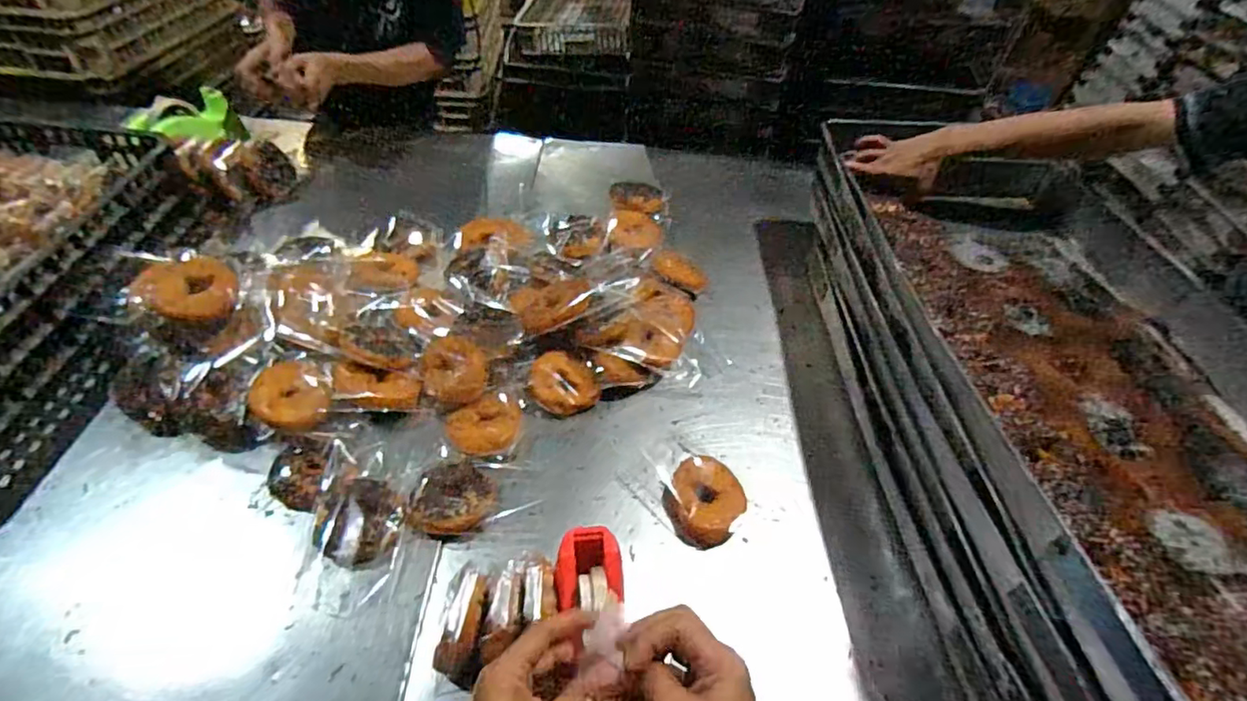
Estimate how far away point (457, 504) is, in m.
0.710
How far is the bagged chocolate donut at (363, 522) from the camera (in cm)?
69.1
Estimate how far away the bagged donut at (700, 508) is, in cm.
74.2
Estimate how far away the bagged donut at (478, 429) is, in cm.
78.7
